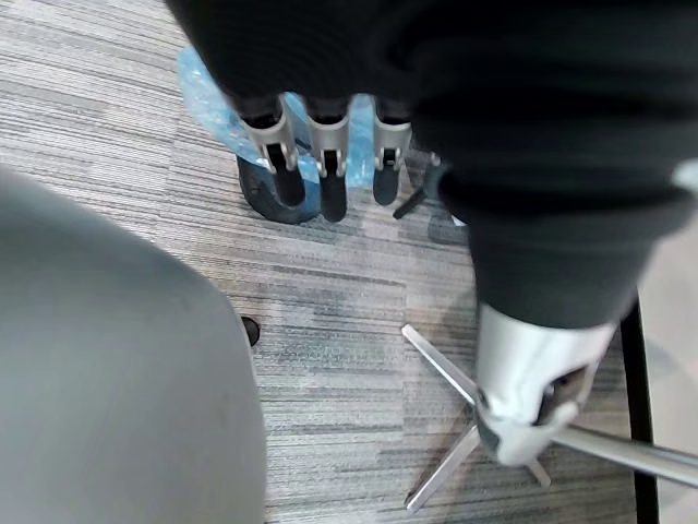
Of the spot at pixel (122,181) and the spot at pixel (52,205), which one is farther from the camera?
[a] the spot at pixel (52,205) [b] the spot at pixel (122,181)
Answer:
b
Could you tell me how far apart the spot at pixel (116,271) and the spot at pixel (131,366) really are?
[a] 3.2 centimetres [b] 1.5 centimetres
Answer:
a
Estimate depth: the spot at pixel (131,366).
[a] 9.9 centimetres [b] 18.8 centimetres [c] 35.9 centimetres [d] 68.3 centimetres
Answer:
a
